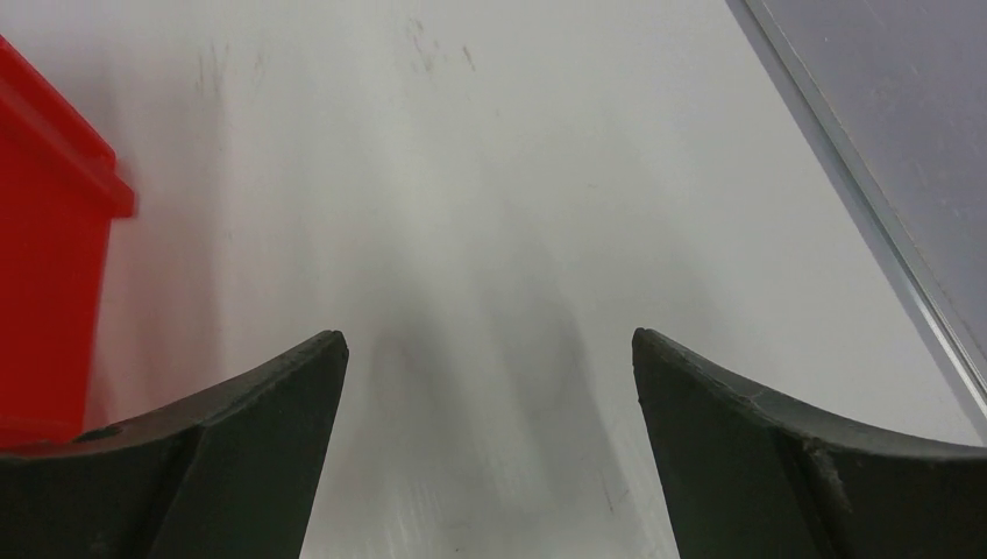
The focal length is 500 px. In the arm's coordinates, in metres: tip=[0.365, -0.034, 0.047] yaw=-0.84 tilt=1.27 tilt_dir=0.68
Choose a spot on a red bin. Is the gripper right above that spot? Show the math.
Red bin: at (63, 189)
Spot straight below the gripper: (472, 366)
Offset right in the picture ≈ -0.130 m
Offset up in the picture ≈ 0.044 m
Picture right, in the arm's axes = (cos(yaw), sin(yaw)) = (cos(-0.84), sin(-0.84)) = (0.667, -0.745)
Picture up, in the arm's axes = (-sin(yaw), cos(yaw)) = (0.745, 0.667)
Move = offset right * picture right + offset up * picture up = -0.130 * (0.667, -0.745) + 0.044 * (0.745, 0.667) = (-0.054, 0.126) m
Target = tip + move = (0.365, -0.034) + (-0.054, 0.126) = (0.311, 0.092) m
Length of the move = sqrt((-0.054)^2 + 0.126^2) = 0.137 m
Lined up (within 0.02 m)? 0.137 >= 0.02, so no
